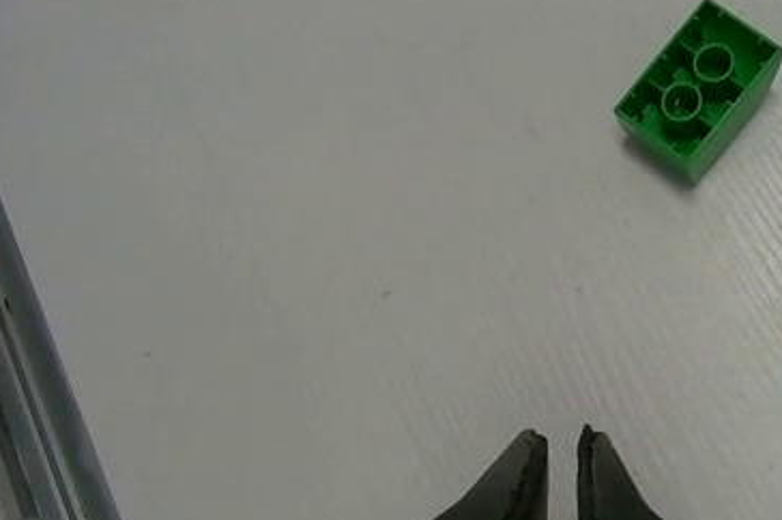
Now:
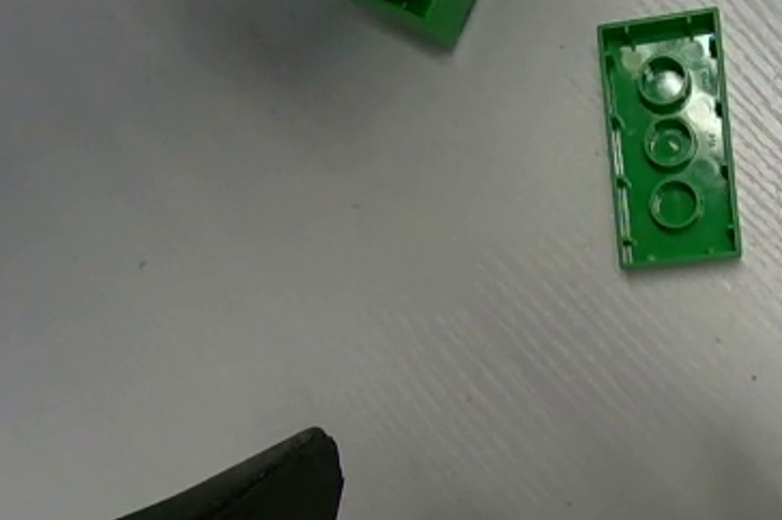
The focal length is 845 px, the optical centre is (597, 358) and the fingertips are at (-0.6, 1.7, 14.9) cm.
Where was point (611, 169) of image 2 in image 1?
out of view
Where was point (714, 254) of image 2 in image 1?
out of view
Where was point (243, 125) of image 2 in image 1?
[505, 204]
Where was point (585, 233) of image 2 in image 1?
[769, 359]
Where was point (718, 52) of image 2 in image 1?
out of view
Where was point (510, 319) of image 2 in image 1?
[687, 415]
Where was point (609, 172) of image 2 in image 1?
out of view
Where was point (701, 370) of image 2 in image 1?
out of view
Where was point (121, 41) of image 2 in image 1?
[424, 115]
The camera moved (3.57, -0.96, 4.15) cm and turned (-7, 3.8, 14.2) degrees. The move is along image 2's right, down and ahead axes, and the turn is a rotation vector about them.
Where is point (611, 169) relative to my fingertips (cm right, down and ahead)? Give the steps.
In image 1: out of view, so can't triangulate
Depth ≈ 22.1 cm
Right of the camera = (x − centre x) × depth ÷ focal length = (611 − 597) × 22.1 ÷ 845 = 0.4 cm
Down from the camera = (y − centre y) × depth ÷ focal length = (169 − 358) × 22.1 ÷ 845 = -4.9 cm
Offset = (right, down, depth) − fingertips = (0.4, -4.9, 22.1) − (-0.6, 1.7, 14.9) = (1.0, -6.6, 7.2) cm
Between the fingers? no
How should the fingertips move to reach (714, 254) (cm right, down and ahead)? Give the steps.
In image 1: out of view, so can't triangulate
Depth ≈ 21.8 cm
Right of the camera = (x − centre x) × depth ÷ focal length = (714 − 597) × 21.8 ÷ 845 = 3.0 cm
Down from the camera = (y − centre y) × depth ÷ focal length = (254 − 358) × 21.8 ÷ 845 = -2.7 cm
Offset = (right, down, depth) − fingertips = (3.0, -2.7, 21.8) − (-0.6, 1.7, 14.9) = (3.6, -4.4, 6.9) cm
Between the fingers? no
